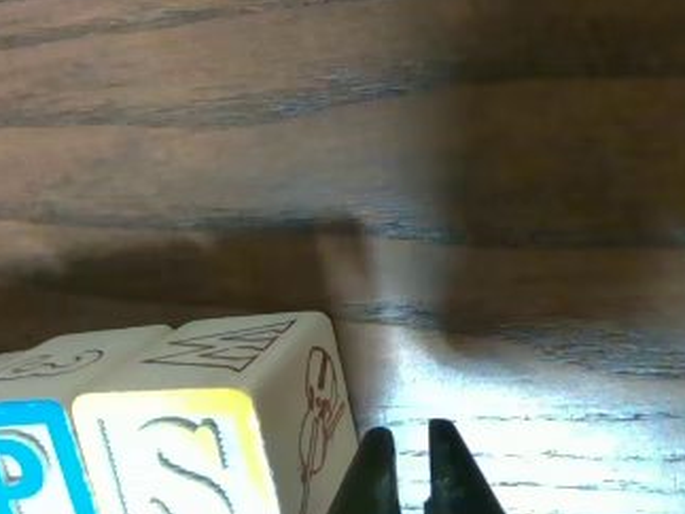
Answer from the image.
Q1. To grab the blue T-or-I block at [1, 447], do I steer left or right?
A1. left

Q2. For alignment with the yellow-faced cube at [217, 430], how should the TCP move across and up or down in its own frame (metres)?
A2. 0.023 left; 0.008 up

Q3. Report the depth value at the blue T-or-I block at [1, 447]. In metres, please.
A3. 0.103

